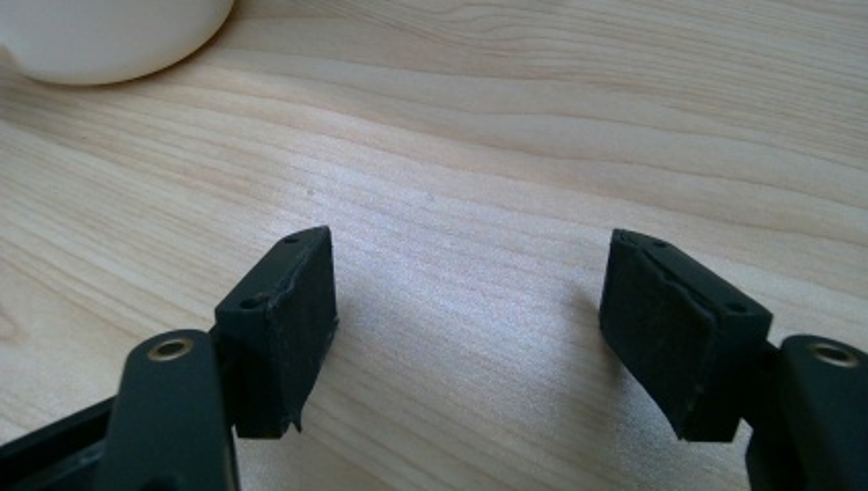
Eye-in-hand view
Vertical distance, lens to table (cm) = 10
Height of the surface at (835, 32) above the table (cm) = 0
